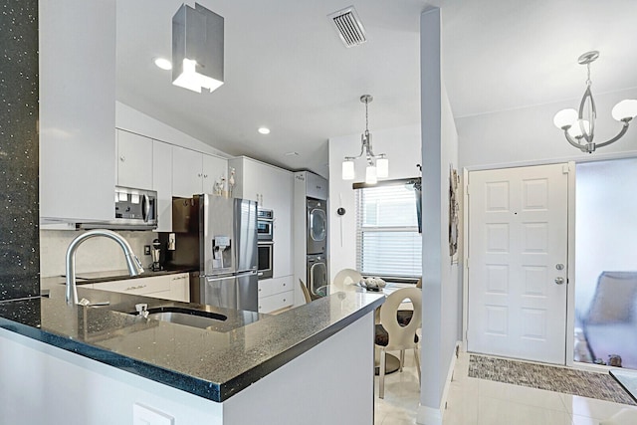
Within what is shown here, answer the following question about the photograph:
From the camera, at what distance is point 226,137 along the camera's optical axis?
476cm

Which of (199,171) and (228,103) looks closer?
(228,103)

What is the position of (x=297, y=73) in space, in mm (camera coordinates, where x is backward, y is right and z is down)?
(-3082, -197, -1285)

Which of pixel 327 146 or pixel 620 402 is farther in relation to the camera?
pixel 327 146

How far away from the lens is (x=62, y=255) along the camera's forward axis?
3.42 metres

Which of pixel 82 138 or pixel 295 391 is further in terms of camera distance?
pixel 82 138

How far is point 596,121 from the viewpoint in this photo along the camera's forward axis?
324cm

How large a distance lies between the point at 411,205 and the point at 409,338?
1.78m

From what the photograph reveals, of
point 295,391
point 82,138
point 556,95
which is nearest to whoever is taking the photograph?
point 295,391

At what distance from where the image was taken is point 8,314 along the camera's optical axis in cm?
96

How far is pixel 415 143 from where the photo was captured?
4016 millimetres

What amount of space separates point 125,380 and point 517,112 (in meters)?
4.02

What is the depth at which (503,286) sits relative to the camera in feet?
11.8

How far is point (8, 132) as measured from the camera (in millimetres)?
1075

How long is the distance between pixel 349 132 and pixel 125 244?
11.7 feet

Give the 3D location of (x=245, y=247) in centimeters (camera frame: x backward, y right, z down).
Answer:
(-443, -97, 46)

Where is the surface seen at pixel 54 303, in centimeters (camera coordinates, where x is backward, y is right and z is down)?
(-112, -88, 30)

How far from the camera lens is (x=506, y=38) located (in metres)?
2.40

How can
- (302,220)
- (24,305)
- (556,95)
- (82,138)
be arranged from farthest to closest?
(302,220) → (556,95) → (82,138) → (24,305)

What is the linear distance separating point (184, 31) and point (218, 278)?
3.26m

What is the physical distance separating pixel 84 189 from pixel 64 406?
74cm

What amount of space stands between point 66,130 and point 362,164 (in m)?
3.46

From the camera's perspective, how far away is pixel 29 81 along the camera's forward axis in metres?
1.12
